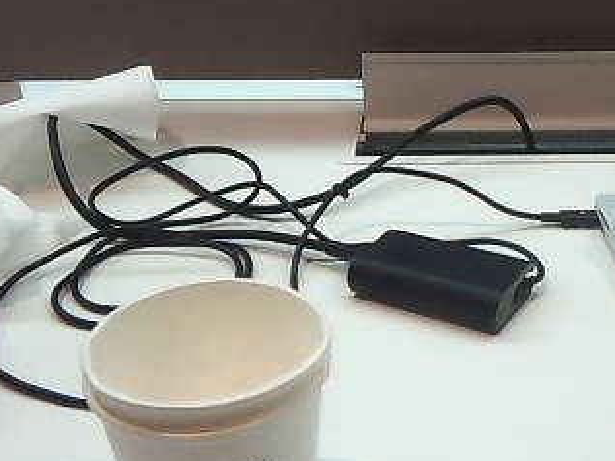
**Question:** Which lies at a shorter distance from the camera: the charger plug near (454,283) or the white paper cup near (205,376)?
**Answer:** The white paper cup.

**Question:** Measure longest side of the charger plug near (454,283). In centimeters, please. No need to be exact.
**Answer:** 10cm.

